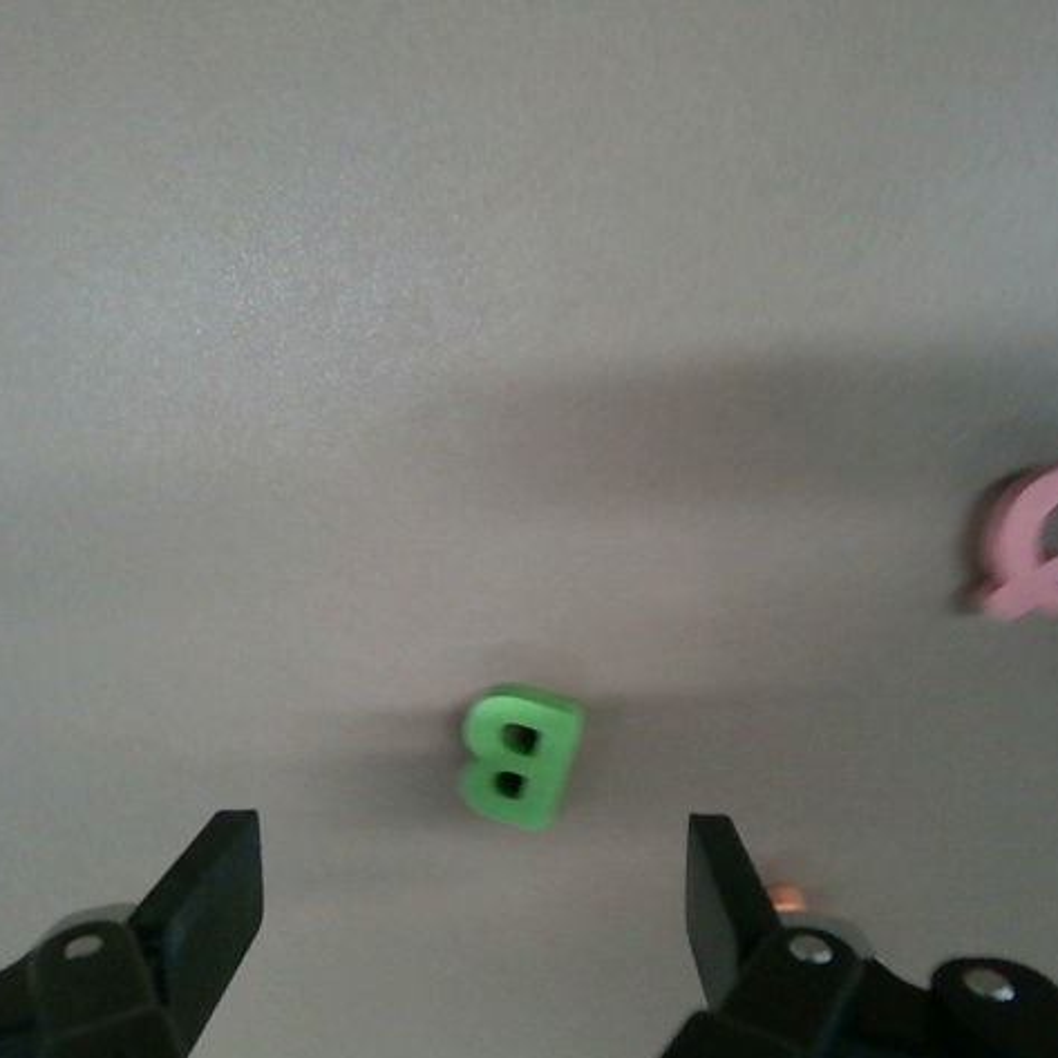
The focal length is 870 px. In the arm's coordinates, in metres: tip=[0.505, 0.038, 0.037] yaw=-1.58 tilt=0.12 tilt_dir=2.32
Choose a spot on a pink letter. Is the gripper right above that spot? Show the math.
Pink letter: at (1034, 580)
Where the gripper would land: (496, 782)
Error right in the picture ≈ 0.117 m
Error up in the picture ≈ 0.049 m
Picture right, in the arm's axes = (cos(yaw), sin(yaw)) = (cos(-1.58), sin(-1.58)) = (-0.009, -1.000)
Picture up, in the arm's axes = (-sin(yaw), cos(yaw)) = (1.000, -0.009)
Move = error right * picture right + error up * picture up = 0.117 * (-0.009, -1.000) + 0.049 * (1.000, -0.009) = (0.048, -0.117) m
New position = tip + move = (0.505, 0.038) + (0.048, -0.117) = (0.553, -0.079) m
Length of the move = sqrt(0.048^2 + (-0.117)^2) = 0.126 m
Lined up (within 0.02 m)? 0.126 >= 0.02, so no
